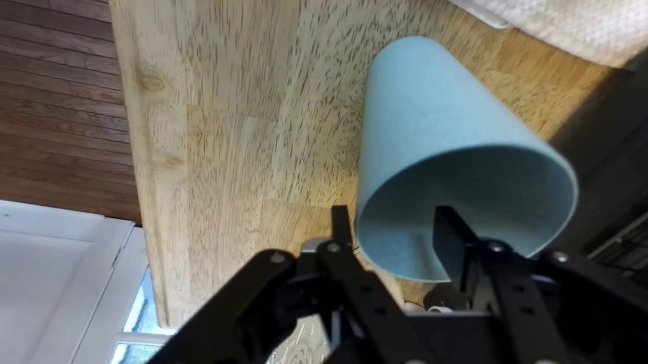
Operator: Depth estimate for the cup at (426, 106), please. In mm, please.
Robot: 151
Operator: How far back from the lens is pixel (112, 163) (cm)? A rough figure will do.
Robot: 158
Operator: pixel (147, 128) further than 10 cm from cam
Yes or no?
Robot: yes
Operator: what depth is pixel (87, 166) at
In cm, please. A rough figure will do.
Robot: 159
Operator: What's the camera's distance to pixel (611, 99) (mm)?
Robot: 242
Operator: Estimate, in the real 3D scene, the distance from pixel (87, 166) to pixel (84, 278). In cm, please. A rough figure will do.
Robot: 49
